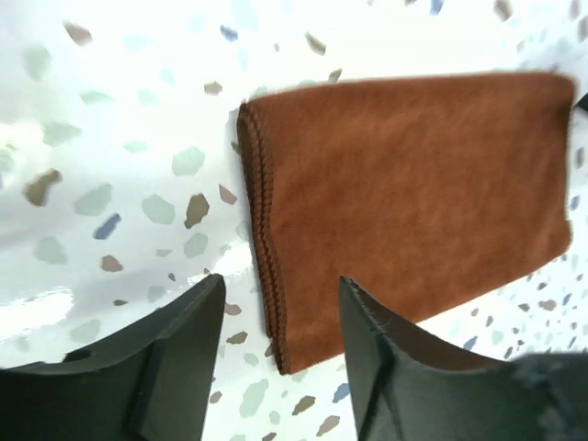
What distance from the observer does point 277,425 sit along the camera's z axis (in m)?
0.247

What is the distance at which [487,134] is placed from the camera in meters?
0.285

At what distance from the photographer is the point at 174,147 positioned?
19.4cm

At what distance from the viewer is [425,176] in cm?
26.4

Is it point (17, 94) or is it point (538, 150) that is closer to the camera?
point (17, 94)

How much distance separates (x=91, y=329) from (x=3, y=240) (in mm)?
60

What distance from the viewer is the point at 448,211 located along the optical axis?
0.916 feet

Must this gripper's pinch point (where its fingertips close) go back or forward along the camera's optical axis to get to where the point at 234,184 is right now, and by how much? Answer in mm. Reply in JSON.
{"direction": "forward", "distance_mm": 62}

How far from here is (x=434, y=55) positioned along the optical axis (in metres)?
0.260

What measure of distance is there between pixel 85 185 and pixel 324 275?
5.81 inches

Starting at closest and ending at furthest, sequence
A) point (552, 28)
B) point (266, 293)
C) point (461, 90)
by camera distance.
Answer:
1. point (266, 293)
2. point (461, 90)
3. point (552, 28)

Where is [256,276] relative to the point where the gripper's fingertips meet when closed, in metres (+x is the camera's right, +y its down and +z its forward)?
(-0.019, 0.009, 0.077)

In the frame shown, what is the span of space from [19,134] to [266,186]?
11.9 cm

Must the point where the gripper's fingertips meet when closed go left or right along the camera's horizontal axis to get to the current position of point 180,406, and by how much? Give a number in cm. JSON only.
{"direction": "left", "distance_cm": 2.3}

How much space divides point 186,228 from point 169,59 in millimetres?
91

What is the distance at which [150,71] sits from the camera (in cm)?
18.4

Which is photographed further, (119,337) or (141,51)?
(141,51)

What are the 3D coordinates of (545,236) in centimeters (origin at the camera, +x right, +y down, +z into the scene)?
(22.9, 1.2, 33.0)

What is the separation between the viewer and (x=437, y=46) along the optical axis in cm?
26.1

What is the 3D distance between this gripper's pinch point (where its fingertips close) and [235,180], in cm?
8.5

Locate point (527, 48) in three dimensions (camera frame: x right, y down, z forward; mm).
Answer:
(194, -149, 302)

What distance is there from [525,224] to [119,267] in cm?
32.4

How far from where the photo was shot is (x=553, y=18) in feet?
1.019

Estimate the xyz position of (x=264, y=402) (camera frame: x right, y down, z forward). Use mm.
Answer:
(-24, 121, 240)

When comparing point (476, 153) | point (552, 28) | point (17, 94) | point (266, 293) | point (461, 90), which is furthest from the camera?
point (552, 28)

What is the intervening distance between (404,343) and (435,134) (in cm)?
21.8

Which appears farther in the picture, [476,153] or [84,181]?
[476,153]
